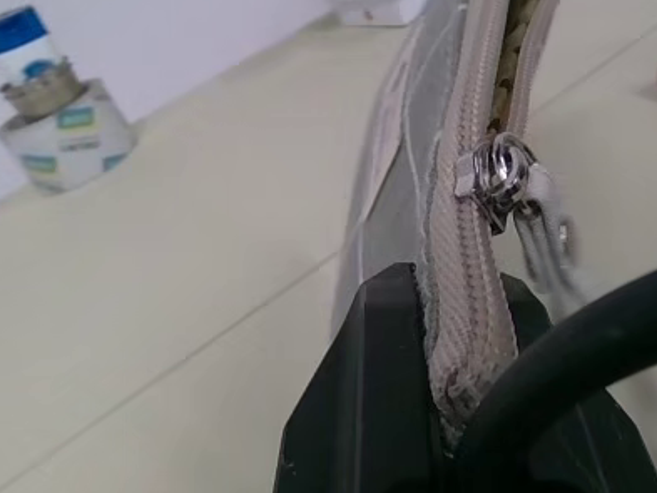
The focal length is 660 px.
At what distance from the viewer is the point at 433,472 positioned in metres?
0.058

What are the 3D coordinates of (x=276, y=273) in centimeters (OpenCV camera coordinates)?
(-2.4, 1.2, 31.1)

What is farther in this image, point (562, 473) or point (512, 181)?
point (512, 181)

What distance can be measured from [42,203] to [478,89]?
0.503 metres

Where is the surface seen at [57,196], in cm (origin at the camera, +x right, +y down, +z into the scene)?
(-21.2, -4.0, 52.9)

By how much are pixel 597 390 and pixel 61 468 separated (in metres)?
0.247

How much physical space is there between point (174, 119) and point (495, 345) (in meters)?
0.544

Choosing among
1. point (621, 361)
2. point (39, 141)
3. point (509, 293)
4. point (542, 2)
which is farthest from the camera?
point (39, 141)

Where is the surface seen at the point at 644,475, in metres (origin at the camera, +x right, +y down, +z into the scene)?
(0.030, 0.022, 0.060)

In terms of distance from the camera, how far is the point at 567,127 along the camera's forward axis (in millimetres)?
301

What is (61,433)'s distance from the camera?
10.77 inches

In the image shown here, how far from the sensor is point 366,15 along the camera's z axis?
565 mm

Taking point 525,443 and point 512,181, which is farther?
point 512,181

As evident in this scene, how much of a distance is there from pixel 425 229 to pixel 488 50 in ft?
0.112

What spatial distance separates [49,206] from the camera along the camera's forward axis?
1.699 feet

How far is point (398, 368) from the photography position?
0.212 ft

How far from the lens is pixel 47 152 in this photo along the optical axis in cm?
50.8

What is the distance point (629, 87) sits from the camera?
12.25 inches

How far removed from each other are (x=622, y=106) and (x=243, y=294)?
0.198m

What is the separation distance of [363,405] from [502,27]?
0.220 ft

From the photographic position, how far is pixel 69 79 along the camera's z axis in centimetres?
50.6

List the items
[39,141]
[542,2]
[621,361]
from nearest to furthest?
[621,361], [542,2], [39,141]
